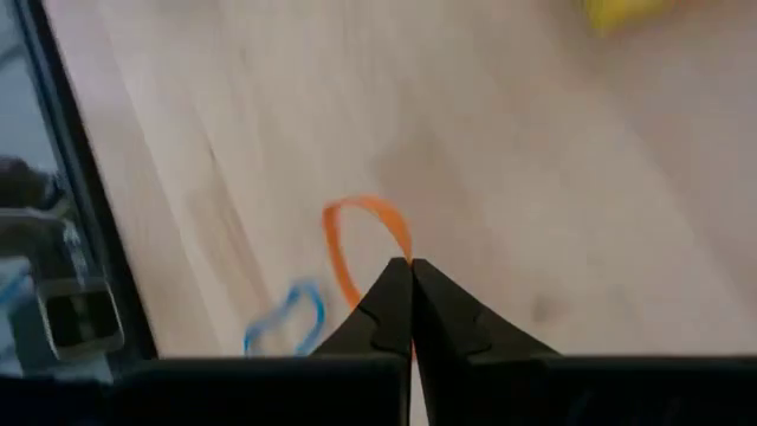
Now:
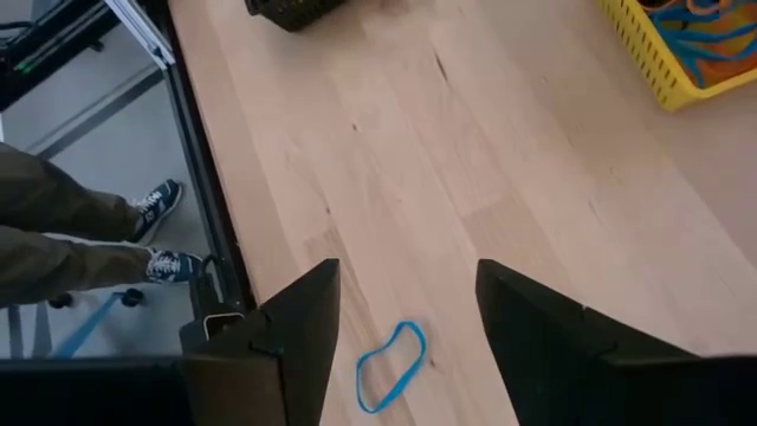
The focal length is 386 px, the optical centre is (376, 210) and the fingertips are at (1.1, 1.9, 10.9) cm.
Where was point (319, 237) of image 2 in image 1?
[203, 189]
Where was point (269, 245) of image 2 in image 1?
[143, 199]
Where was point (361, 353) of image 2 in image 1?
[249, 319]
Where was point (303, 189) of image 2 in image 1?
[182, 129]
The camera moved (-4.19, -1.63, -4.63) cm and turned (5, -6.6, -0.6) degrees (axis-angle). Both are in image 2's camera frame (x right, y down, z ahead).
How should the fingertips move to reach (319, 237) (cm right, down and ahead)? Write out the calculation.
Match in image 1: (203, 189)
Lens distortion: small
Without the rotation = (203, 189) rotated by (-5, 6.6, 0.6) degrees = (254, 221)
Shift in x = 254 − 319 = -65 px
Pixels from centre = 254 − 376 = -122 px
Depth = (focal length × move right − pixels from centre × move ahead) / shift = (386 × (-4.19) − (-122) × (-4.63)) / (-65) = (-1617.34 − 564.86) / (-65) = -2182.2 / (-65) = 33.6 cm
Right of the camera = (x − centre x) × depth / focal length = (319 − 376) × 33.6 / 386 = -5.0 cm
Down from the camera = (y − centre y) × depth / focal length = (237 − 210) × 33.6 / 386 = 2.4 cm
Offset = (right, down, depth) − fingertips = (-5.0, 2.4, 33.6) − (1.1, 1.9, 10.9) = (-6.1, 0.5, 22.7) cm
Between the fingers? no
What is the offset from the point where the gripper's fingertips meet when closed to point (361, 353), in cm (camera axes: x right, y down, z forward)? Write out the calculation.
Match in image 1: (249, 319)
Lens distortion: small
Without the rotation = (249, 319) rotated by (-5, 6.6, 0.6) degrees = (293, 351)
Shift in x = 293 − 361 = -68 px
Pixels from centre = 293 − 376 = -83 px
Depth = (focal length × move right − pixels from centre × move ahead) / shift = (386 × (-4.19) − (-83) × (-4.63)) / (-68) = (-1617.34 − 384.29) / (-68) = -2001.63 / (-68) = 29.4 cm
Right of the camera = (x − centre x) × depth / focal length = (361 − 376) × 29.4 / 386 = -1.1 cm
Down from the camera = (y − centre y) × depth / focal length = (353 − 210) × 29.4 / 386 = 10.9 cm
Offset = (right, down, depth) − fingertips = (-1.1, 10.9, 29.4) − (1.1, 1.9, 10.9) = (-2.2, 9.0, 18.5) cm
Between the fingers? no
